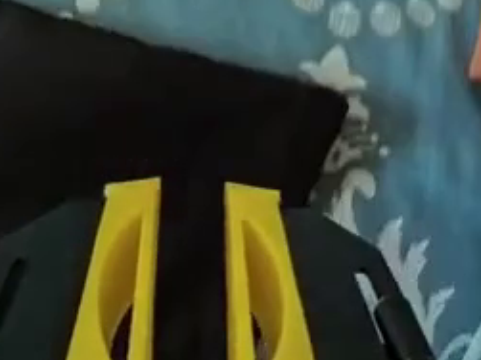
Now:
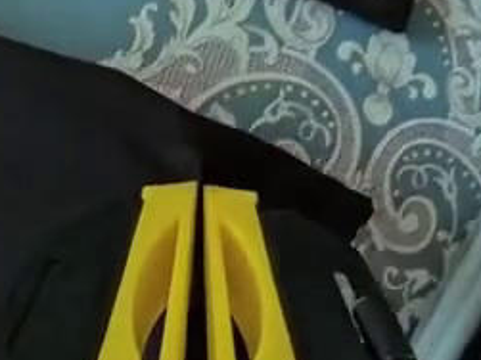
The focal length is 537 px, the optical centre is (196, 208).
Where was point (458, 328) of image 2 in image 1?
out of view
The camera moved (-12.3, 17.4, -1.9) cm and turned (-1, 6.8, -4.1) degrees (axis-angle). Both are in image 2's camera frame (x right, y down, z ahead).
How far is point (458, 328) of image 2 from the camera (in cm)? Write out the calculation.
Match in image 1: out of view, so can't triangulate
Estimated depth ≈ 27.1 cm
